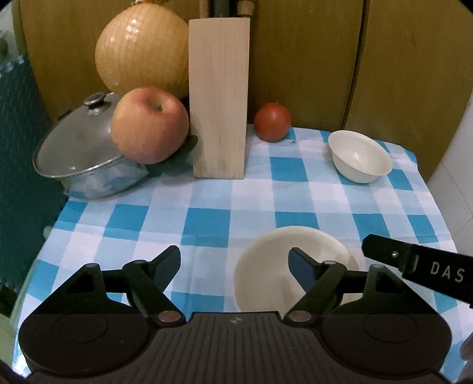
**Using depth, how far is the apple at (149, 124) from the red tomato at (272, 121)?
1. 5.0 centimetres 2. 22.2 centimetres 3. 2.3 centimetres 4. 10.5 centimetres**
2.

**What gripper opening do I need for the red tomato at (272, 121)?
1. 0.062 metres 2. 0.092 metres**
1.

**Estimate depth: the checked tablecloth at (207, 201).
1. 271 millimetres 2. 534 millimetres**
1.

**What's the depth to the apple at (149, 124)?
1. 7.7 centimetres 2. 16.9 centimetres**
2.

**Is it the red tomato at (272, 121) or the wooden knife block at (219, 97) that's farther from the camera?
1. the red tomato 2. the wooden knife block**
1.

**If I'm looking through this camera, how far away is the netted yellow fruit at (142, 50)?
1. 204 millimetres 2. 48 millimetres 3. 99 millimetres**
1.

